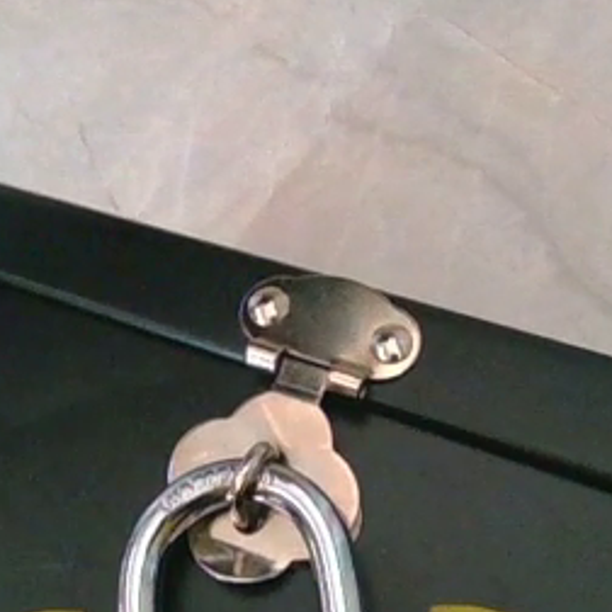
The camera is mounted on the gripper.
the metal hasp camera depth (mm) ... 119
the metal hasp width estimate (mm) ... 21
